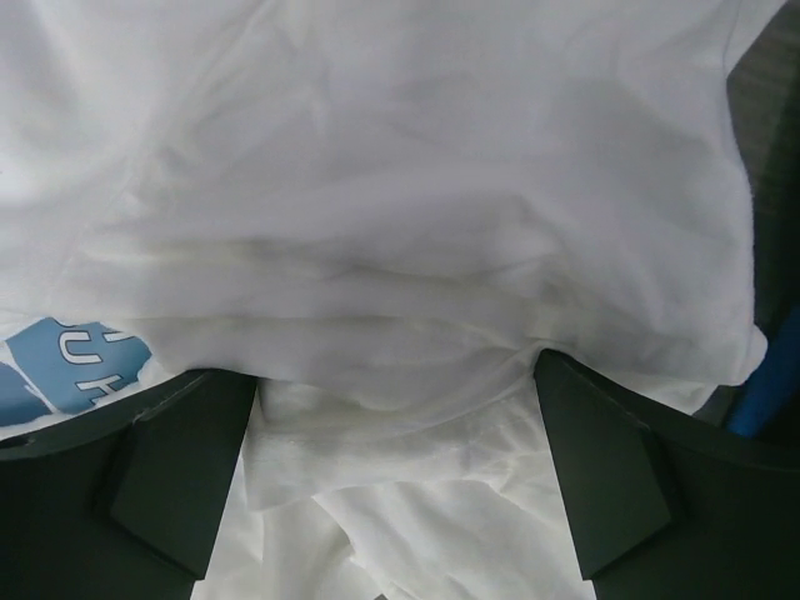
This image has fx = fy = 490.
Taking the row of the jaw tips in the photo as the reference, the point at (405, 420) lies below it.
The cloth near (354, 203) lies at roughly 4.8 inches from the camera.
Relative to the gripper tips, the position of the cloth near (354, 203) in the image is higher.
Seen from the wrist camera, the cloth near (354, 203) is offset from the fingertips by 0.4 inches left.
